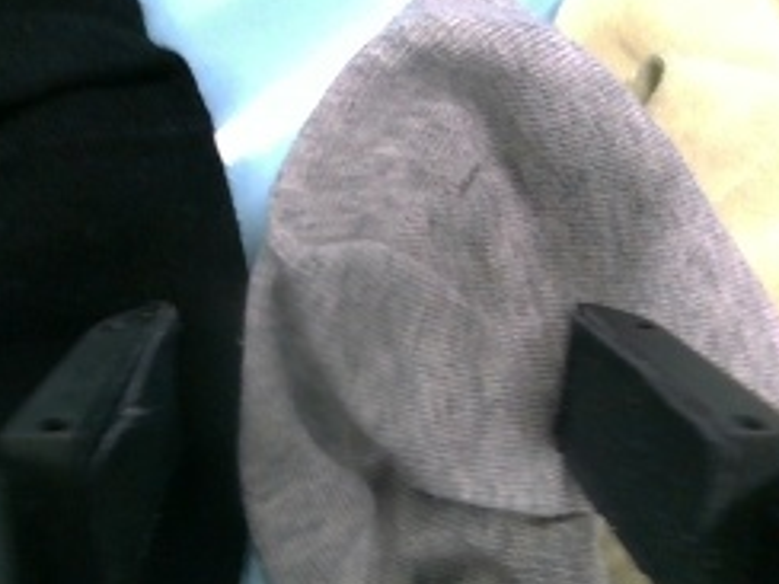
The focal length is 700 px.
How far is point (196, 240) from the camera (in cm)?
10.0
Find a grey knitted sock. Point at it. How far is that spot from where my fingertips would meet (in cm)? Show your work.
Where the fingertips would meet: at (362, 355), depth: about 11.4 cm
Grey knitted sock: at (490, 199), depth: about 8.6 cm
Forward = object depth - fingertip depth = 8.6 - 11.4 = -2.8 cm
Right of the fingertips: about 1.3 cm
Down from the fingertips: about -2.1 cm
Distance = sqrt(forward^2 + right^2 + down^2) = sqrt((-2.8)^2 + 1.3^2 + (-2.1)^2) = 3.7 cm
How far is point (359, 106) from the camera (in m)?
0.085
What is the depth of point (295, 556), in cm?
10.1
